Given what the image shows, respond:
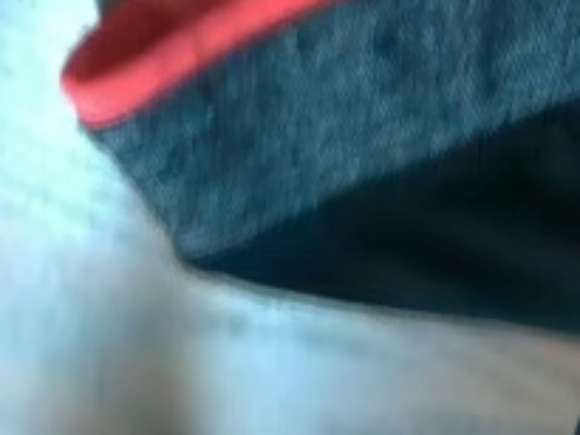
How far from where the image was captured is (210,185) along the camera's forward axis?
186 millimetres

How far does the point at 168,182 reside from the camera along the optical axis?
0.187 meters

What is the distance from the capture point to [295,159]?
18.0 centimetres

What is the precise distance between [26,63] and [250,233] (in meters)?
0.060

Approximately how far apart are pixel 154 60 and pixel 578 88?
0.254ft

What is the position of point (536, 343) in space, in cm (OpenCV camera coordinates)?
(5.8, 3.0, 23.4)

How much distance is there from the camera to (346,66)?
169mm

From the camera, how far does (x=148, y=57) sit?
173 millimetres

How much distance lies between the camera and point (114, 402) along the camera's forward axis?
255 millimetres

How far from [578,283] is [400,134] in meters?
0.050

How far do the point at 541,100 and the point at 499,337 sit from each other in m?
0.081

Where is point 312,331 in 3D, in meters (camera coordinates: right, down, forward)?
(0.005, 0.028, 0.236)

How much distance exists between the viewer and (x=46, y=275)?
0.750 feet

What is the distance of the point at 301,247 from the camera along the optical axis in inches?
7.55

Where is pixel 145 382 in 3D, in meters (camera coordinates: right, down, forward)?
(-0.039, 0.044, 0.250)

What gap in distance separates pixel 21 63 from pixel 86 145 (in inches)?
0.95

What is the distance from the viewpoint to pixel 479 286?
0.637 ft
